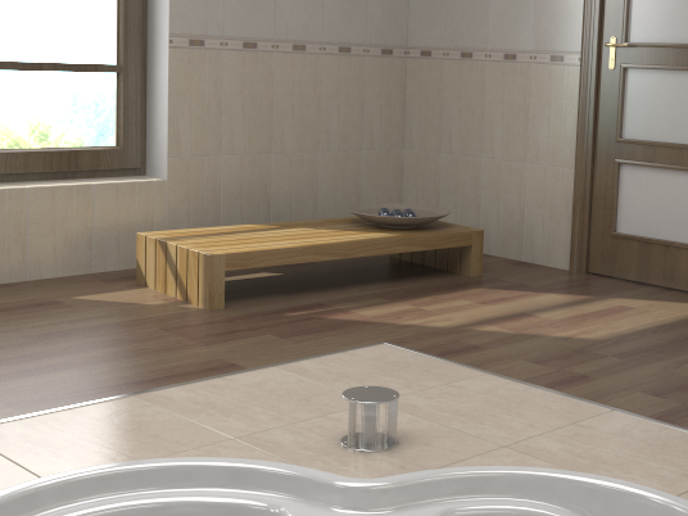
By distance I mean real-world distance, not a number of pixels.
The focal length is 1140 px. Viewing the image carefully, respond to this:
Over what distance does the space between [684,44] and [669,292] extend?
1.12 metres

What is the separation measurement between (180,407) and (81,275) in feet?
6.57

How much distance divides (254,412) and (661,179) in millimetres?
2633

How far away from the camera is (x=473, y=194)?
5979 millimetres

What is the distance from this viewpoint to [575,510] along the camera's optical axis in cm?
275

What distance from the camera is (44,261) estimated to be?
16.6ft

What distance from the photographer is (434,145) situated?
20.2 feet

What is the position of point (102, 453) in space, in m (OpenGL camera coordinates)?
(-0.59, -0.48, -2.94)

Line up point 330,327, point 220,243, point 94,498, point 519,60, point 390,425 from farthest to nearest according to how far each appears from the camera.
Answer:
point 519,60 > point 220,243 > point 330,327 > point 390,425 > point 94,498

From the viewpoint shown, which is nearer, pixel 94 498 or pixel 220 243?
pixel 94 498

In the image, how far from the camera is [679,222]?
5.07m

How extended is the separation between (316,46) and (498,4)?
0.96 m

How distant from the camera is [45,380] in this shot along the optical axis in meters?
3.56

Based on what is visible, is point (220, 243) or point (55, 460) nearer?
point (55, 460)

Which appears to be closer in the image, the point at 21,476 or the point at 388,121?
the point at 21,476

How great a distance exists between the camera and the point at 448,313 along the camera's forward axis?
14.9 feet

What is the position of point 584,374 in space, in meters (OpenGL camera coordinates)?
(0.79, -0.38, -3.71)

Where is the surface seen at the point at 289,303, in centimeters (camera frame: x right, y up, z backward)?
(-22, -18, -468)

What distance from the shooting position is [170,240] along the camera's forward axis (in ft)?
15.7

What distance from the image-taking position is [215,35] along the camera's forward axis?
5.43 meters

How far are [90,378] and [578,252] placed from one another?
2701 mm

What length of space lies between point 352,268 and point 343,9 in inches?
56.0

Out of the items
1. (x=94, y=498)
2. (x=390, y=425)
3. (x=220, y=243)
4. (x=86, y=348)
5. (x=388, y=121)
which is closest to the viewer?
(x=94, y=498)
